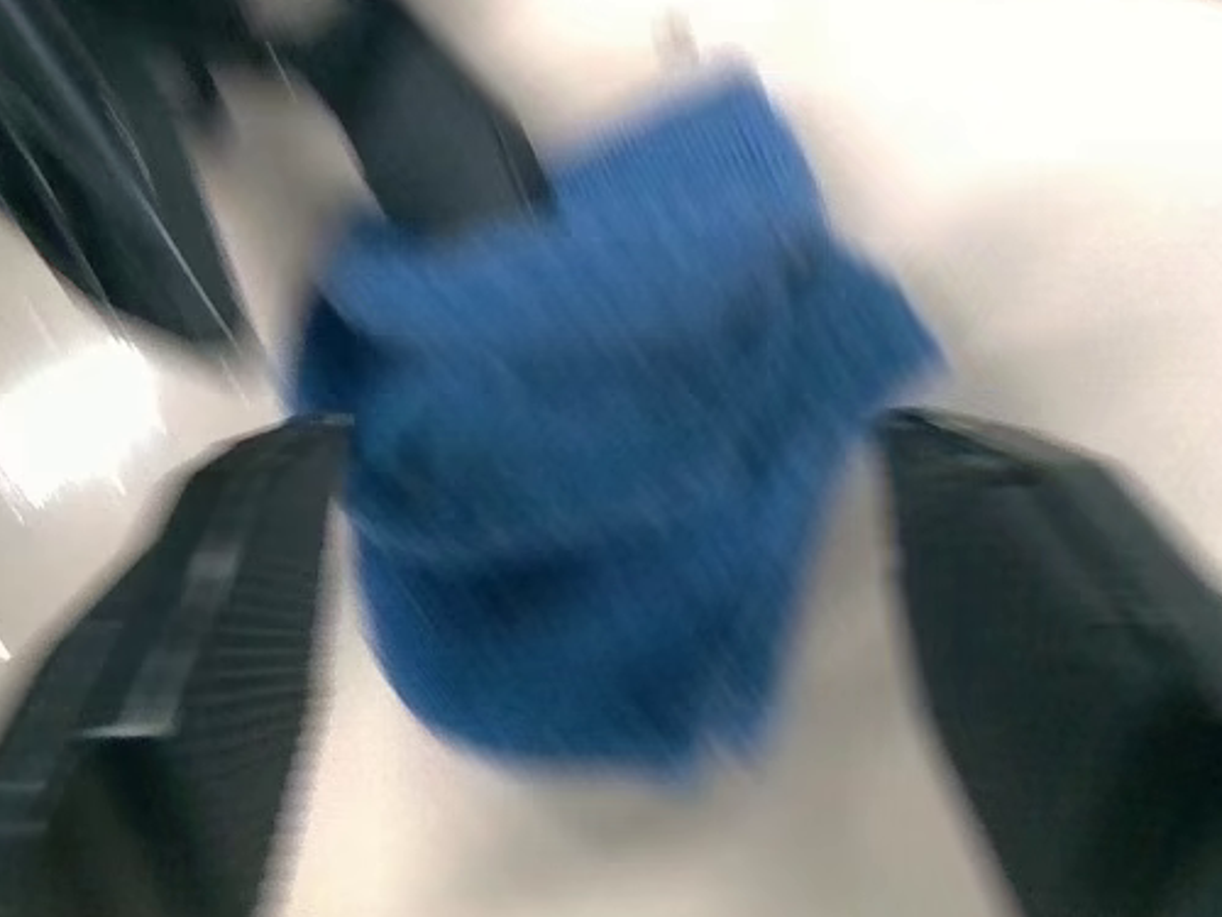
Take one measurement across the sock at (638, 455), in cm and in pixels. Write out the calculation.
Real span: about 8.7 cm
Edges: (538, 205), (750, 734)
Span in the image = sqrt((750 - 538)^2 + (734 - 205)^2) = 570 px
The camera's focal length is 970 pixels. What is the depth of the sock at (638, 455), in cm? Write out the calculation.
Depth = focal length * real span / span in the image = 970 * 8.7 / 570 = 14.8 cm
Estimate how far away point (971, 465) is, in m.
0.080
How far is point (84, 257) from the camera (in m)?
0.128
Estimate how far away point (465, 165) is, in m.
0.167
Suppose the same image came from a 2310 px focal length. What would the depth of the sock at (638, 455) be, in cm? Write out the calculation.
Depth = focal length * real span / span in the image = 2310 * 8.7 / 570 = 35.3 cm
